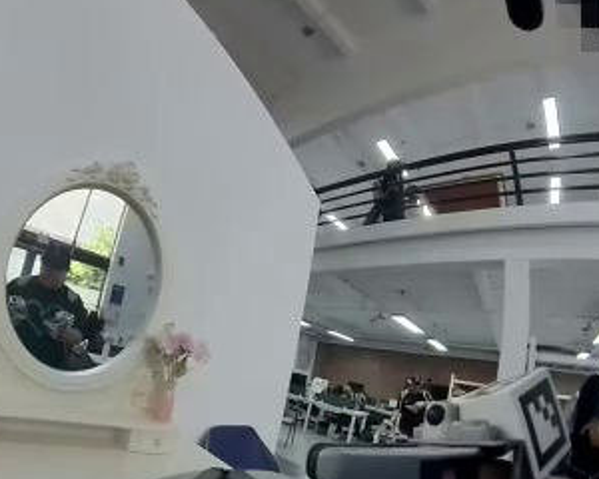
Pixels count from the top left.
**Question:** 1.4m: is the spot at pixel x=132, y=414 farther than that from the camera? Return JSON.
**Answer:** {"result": false}

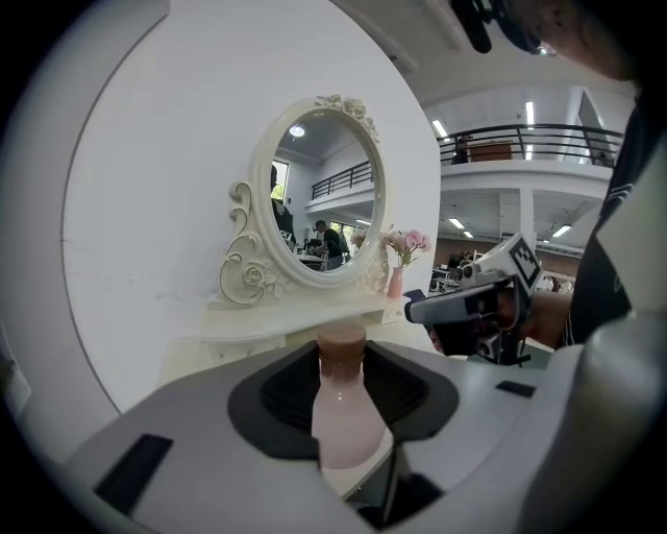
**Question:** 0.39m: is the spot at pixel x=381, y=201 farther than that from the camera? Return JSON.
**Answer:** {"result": true}

